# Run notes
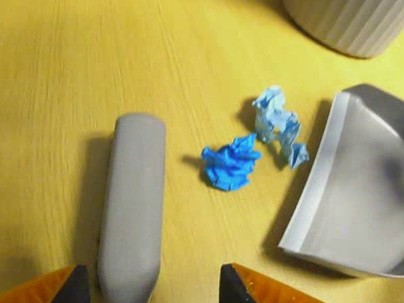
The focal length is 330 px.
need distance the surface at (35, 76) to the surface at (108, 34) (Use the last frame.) 10.4 cm.
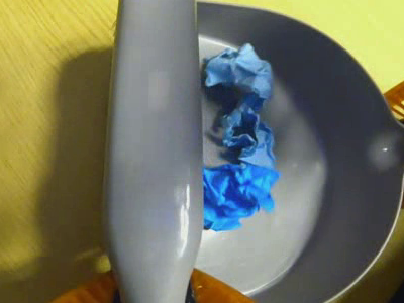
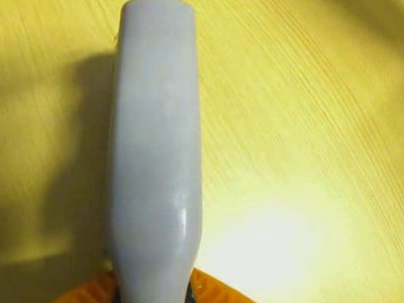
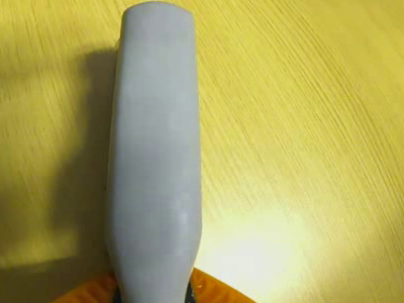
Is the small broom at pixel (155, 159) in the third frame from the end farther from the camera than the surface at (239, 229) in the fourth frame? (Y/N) N.
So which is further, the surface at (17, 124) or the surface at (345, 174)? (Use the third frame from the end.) The surface at (345, 174).
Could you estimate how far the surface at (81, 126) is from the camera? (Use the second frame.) 17.7 cm.
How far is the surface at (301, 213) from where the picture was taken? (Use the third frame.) 18.9 cm.
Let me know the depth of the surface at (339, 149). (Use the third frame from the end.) 20.3 cm.
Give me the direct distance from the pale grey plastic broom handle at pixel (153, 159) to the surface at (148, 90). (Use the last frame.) 3.1 cm.
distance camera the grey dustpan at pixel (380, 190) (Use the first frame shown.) 29.0 cm.
